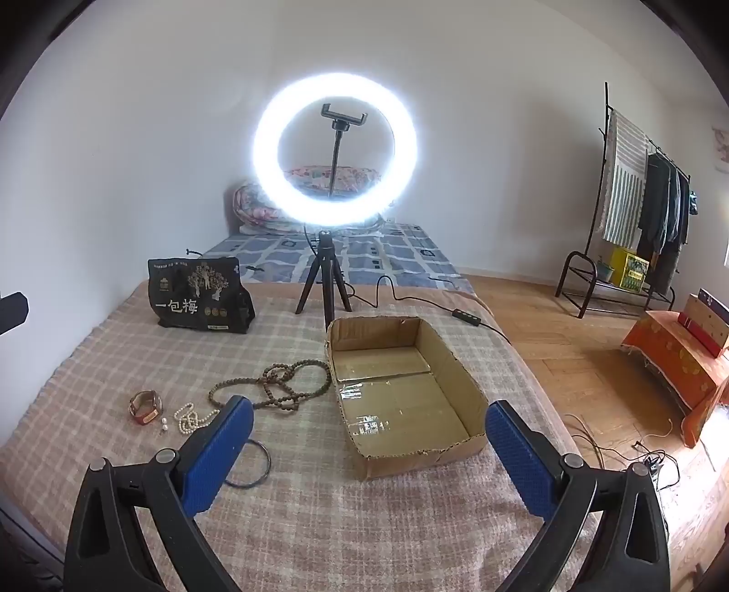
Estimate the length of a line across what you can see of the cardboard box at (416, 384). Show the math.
Real size ~ 18.5 cm
Endpoints: (339, 403), (468, 372)
Apparent size = sqrt((468 - 339)**2 + (403 - 372)**2) = 133 px
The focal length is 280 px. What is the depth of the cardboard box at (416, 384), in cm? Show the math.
Depth = focal length * real size / apparent size = 280 * 18.5 / 133 = 38.9 cm
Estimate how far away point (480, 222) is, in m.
1.735
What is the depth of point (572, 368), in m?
1.009
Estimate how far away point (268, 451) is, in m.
0.300
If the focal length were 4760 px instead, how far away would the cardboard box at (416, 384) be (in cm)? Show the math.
Depth = focal length * real size / apparent size = 4760 * 18.5 / 133 = 662.1 cm
